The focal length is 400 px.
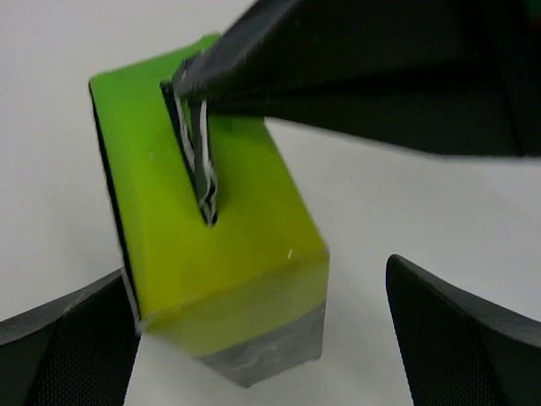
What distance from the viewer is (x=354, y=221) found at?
33.4cm

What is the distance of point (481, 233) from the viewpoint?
341mm

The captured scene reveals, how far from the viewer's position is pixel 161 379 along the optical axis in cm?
25.0

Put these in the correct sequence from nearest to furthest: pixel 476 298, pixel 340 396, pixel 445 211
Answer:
1. pixel 476 298
2. pixel 340 396
3. pixel 445 211

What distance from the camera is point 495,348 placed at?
0.247 ft

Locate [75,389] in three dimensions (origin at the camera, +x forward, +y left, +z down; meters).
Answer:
(0.090, 0.045, 0.043)

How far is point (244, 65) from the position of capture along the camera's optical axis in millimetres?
85

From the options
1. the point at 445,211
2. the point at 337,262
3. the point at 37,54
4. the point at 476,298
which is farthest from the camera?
the point at 37,54

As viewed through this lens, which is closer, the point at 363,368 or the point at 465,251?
the point at 363,368

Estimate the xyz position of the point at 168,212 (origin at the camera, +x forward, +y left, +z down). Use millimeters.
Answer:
(112, 29, 3)

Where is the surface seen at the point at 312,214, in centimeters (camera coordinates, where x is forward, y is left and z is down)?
(33.4, -3.5, 1.0)

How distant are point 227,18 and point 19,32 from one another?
8.88 inches

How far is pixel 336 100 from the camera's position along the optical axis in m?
0.081

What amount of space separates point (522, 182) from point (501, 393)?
36.9cm

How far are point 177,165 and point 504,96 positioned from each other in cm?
8.6

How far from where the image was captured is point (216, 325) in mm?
125

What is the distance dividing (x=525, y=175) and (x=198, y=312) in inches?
15.23

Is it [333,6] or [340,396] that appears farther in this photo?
[340,396]

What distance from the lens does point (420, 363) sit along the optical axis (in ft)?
0.372

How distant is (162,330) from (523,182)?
0.387m

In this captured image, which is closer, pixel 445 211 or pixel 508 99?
pixel 508 99

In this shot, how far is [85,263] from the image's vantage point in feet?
0.947

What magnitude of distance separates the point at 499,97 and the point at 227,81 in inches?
2.19
